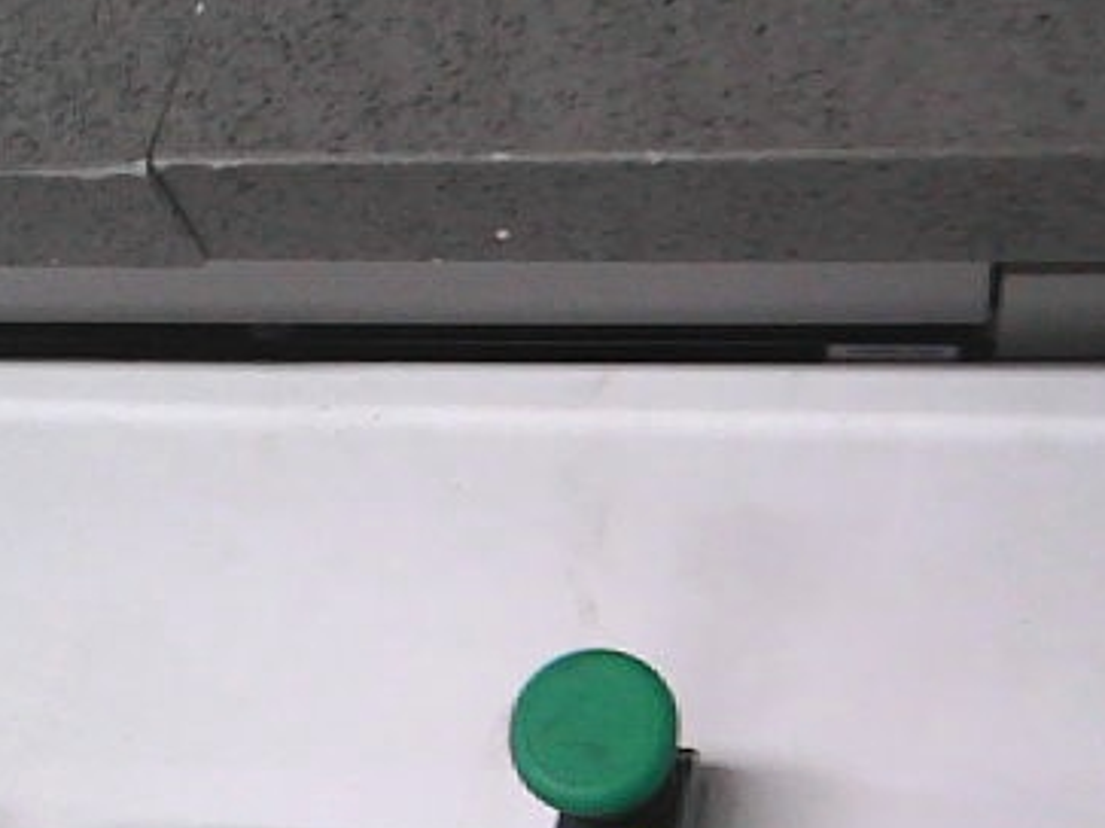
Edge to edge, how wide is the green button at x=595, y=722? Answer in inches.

1.4

